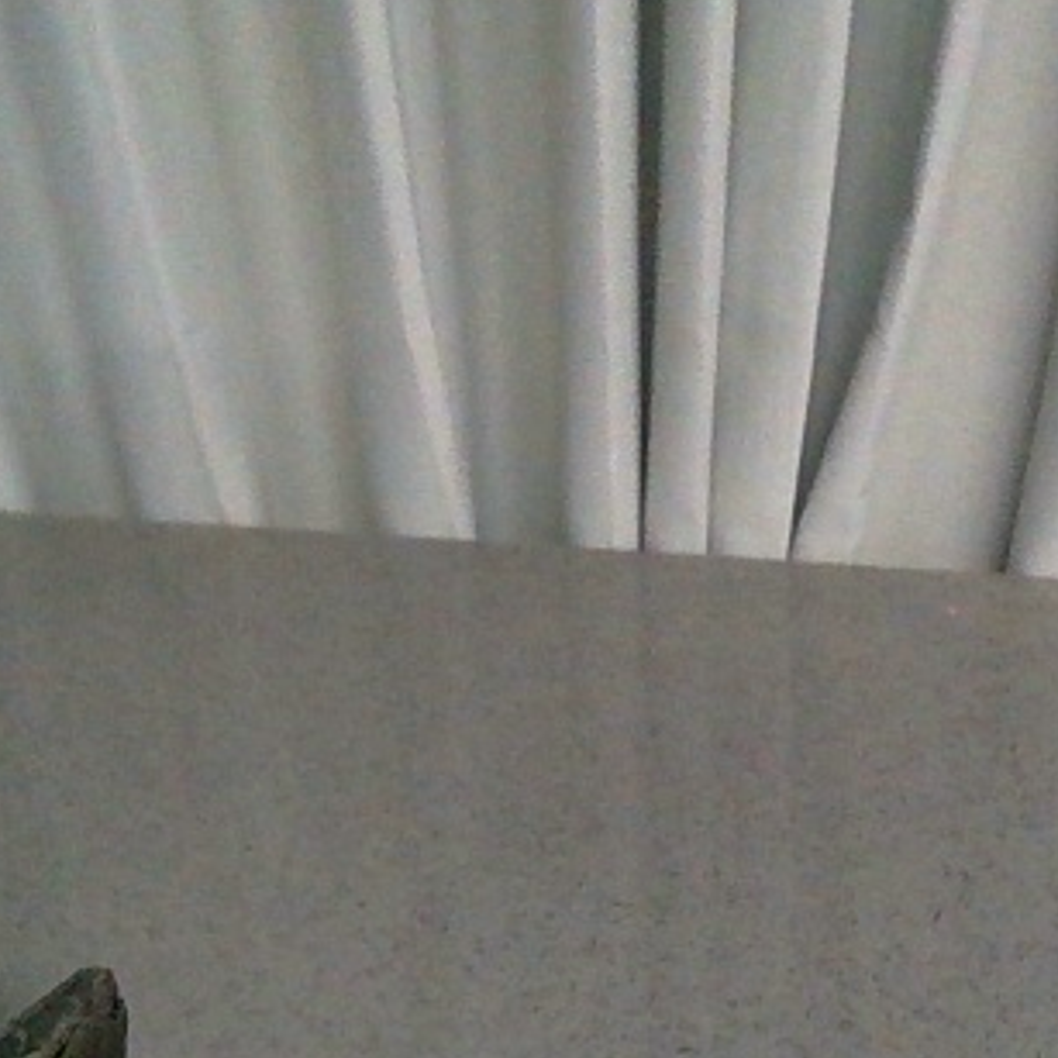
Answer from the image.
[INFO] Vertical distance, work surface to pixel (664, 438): 65 millimetres
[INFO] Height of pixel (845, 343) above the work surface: 115 millimetres
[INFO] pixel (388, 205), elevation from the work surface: 174 millimetres
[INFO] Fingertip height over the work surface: 227 millimetres
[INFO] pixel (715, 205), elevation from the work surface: 177 millimetres
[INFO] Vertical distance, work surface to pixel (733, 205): 176 millimetres
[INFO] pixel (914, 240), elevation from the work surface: 166 millimetres
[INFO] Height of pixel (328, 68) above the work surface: 229 millimetres
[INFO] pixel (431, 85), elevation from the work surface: 221 millimetres
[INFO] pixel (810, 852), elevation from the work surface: 0 millimetres
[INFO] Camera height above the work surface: 298 millimetres
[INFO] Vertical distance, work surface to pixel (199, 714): 0 millimetres
